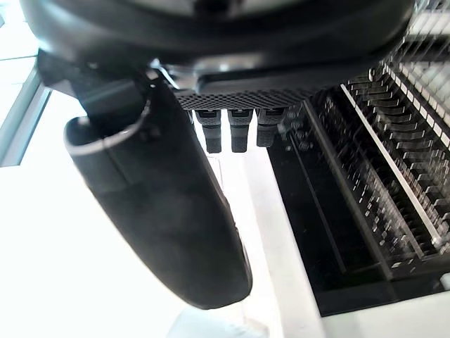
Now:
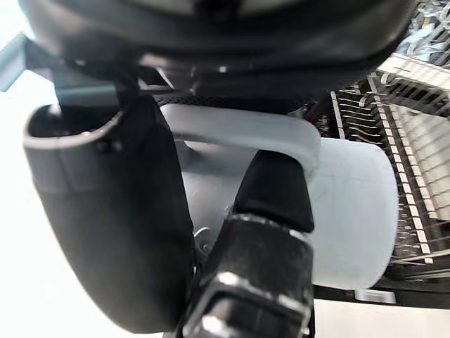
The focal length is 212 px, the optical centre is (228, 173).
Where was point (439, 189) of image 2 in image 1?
out of view
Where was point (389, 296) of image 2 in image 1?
out of view
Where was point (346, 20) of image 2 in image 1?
on the gripper
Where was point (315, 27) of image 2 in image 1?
on the gripper
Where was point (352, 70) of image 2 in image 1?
on the gripper
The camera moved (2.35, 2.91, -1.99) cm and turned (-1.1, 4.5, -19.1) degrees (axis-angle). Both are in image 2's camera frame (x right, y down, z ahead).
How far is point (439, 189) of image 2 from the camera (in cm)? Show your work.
In image 1: out of view, so can't triangulate
Depth: about 41.9 cm
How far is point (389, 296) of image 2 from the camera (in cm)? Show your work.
In image 1: out of view, so can't triangulate
Depth: about 30.3 cm
